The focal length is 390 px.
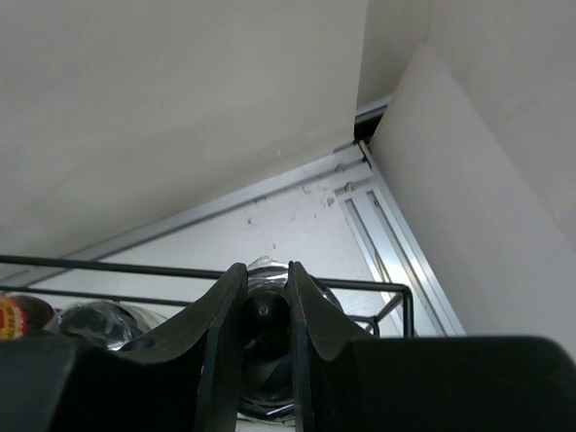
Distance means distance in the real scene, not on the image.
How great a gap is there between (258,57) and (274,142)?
12.9 centimetres

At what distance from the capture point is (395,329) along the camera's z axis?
416 millimetres

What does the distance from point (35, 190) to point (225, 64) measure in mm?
229

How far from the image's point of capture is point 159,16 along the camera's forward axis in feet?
0.904

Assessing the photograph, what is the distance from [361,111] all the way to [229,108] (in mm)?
196

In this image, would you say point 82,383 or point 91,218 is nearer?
point 82,383

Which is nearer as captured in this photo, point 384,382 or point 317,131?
point 384,382

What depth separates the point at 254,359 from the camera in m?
0.141

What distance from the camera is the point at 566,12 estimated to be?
0.224 meters

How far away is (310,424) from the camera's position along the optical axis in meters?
0.069

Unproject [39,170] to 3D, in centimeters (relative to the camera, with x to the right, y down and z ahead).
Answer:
(-23.7, -4.3, 35.9)

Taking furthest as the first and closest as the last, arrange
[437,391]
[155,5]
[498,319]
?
1. [498,319]
2. [155,5]
3. [437,391]

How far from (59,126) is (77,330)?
0.217 m

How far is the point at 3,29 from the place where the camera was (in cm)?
24.4

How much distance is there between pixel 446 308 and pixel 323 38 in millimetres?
324

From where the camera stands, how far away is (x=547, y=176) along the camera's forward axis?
280mm

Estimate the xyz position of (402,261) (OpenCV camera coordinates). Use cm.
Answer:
(13.9, 5.5, 47.0)

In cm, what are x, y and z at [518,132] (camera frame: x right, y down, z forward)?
(17.8, -6.4, 29.7)

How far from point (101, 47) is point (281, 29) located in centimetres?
14.3

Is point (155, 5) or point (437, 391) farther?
point (155, 5)

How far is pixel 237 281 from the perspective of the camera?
12.2 cm

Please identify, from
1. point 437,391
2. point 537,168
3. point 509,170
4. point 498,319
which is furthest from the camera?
point 498,319

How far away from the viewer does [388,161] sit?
501 millimetres
